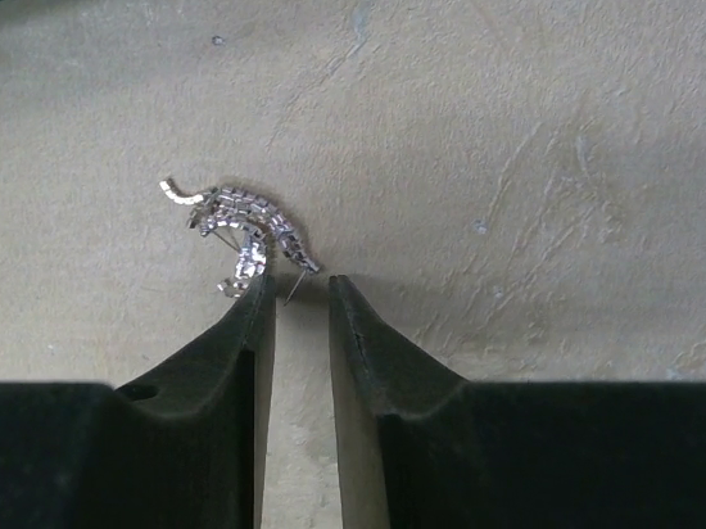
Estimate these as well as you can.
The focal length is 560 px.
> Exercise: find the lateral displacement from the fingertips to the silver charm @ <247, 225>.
1.4cm left
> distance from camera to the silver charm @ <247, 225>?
15.0cm
